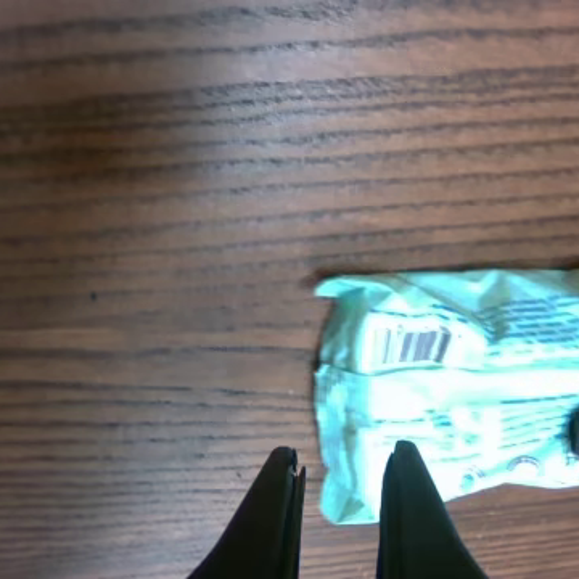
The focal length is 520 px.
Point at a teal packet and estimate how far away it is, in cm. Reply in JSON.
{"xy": [467, 354], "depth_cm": 14.9}
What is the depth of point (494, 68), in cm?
14.9
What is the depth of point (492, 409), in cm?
15.7
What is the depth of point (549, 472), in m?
0.168
